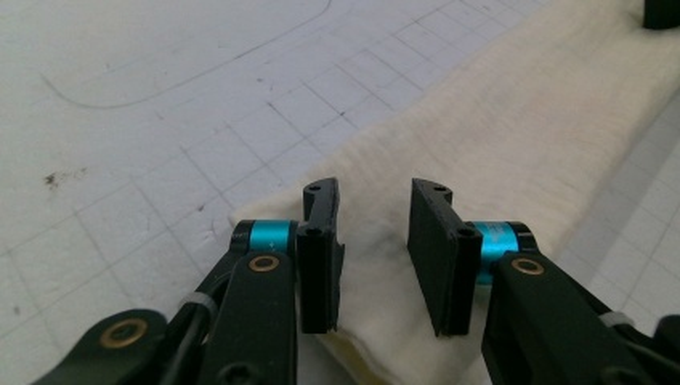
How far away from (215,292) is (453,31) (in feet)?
0.613

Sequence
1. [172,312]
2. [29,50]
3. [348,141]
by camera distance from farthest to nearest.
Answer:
1. [29,50]
2. [348,141]
3. [172,312]

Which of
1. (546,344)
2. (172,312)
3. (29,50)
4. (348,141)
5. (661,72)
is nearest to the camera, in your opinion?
(546,344)

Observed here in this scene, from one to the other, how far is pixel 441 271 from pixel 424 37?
15.0 cm

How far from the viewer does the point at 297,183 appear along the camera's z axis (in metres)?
0.125

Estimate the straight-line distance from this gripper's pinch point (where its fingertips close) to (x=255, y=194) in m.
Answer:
0.043

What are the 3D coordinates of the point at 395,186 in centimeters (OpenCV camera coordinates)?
(1.8, -0.1, 11.4)

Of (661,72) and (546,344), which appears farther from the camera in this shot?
(661,72)

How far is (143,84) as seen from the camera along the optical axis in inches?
5.80

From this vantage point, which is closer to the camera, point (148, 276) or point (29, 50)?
point (148, 276)

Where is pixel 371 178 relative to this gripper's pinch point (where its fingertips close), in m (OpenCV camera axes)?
(0.000, -0.011, 0.001)

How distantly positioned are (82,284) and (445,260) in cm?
10.4

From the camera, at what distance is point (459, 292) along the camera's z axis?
0.240 feet

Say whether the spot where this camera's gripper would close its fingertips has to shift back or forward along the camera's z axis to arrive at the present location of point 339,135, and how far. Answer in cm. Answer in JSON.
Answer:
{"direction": "forward", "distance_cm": 3.0}

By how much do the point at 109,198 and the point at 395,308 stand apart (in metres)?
0.102

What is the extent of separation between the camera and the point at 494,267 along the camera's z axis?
0.248 feet

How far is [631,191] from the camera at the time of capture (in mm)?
144

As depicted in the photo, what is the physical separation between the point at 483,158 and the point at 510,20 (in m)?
0.125

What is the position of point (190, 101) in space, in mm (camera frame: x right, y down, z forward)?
(-62, -37, 145)

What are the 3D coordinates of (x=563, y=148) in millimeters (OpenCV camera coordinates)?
(91, -17, 139)

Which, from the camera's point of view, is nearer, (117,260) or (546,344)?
(546,344)

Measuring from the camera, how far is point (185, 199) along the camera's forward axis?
4.76 inches

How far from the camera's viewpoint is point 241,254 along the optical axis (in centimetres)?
7.8

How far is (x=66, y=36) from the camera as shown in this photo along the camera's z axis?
6.24 inches

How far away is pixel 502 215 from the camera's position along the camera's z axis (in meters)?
0.108

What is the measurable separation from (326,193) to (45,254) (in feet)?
0.300

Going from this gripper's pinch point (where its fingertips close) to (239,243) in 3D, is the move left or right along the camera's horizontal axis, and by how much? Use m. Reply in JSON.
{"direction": "left", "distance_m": 0.033}
